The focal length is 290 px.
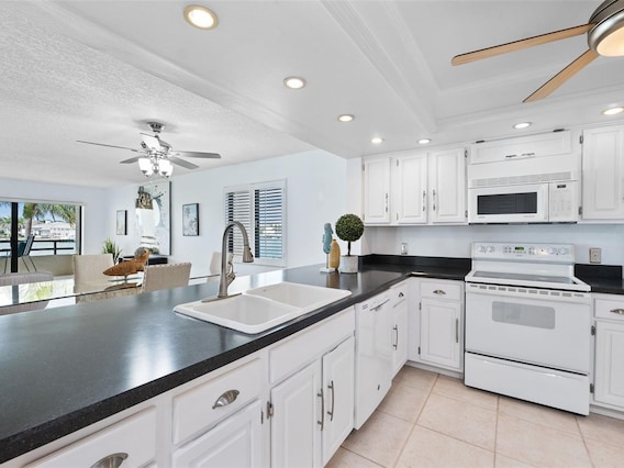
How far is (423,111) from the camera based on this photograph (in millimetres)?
2184

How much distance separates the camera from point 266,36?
51.4 inches

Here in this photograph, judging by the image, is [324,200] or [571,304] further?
[324,200]

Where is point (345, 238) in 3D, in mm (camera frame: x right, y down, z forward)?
(325, 47, 2804)

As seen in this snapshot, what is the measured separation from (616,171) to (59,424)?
3383 mm

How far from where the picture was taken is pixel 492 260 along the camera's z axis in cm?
278

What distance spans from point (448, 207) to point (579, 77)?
131 centimetres

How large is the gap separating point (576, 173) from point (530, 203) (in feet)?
1.25

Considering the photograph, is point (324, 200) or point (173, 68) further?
point (324, 200)

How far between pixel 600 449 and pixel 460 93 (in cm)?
249

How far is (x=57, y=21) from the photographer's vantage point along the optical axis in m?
1.19

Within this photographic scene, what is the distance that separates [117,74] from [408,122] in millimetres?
2192

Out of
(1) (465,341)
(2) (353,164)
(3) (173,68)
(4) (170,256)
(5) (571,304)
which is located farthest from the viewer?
(4) (170,256)

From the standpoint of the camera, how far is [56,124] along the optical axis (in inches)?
123

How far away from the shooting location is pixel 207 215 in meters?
5.30

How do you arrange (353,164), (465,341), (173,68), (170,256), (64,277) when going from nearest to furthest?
(173,68) < (465,341) < (353,164) < (170,256) < (64,277)

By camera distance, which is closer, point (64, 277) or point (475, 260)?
point (475, 260)

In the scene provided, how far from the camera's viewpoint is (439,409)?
2190 mm

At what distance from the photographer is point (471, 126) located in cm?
243

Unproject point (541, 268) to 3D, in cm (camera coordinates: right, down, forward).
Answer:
(203, 31, 255)

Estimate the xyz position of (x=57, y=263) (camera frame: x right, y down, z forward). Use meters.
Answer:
(-6.06, 0.69, 7.06)

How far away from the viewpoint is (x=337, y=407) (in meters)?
1.61

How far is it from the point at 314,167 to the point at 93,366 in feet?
11.3
